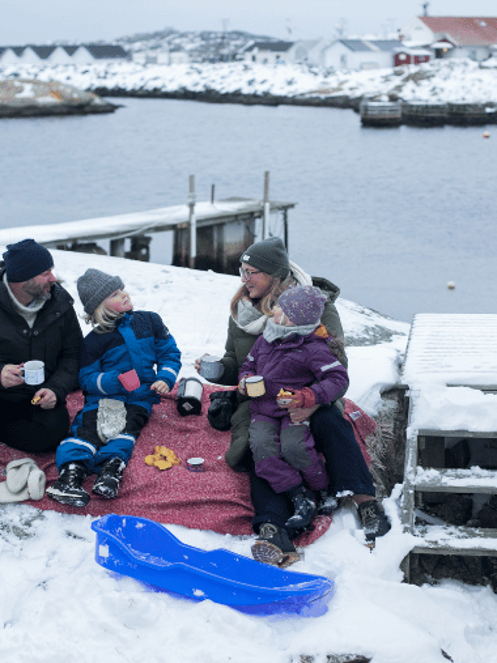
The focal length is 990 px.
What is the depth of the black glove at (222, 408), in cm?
543.0
